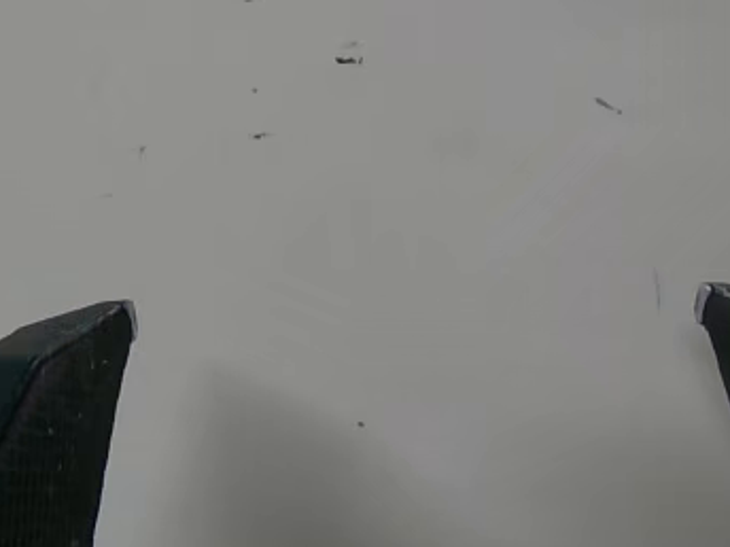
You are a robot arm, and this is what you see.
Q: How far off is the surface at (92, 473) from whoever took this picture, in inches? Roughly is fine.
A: Roughly 3 inches.
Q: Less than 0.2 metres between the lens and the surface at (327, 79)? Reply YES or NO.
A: YES.
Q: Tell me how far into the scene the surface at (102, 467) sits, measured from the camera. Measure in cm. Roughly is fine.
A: Roughly 9 centimetres.
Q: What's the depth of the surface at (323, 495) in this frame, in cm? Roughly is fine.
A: Roughly 11 centimetres.
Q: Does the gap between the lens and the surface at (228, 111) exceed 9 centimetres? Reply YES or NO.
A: YES.
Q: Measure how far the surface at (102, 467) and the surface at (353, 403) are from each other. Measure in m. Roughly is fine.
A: Roughly 0.04 metres.
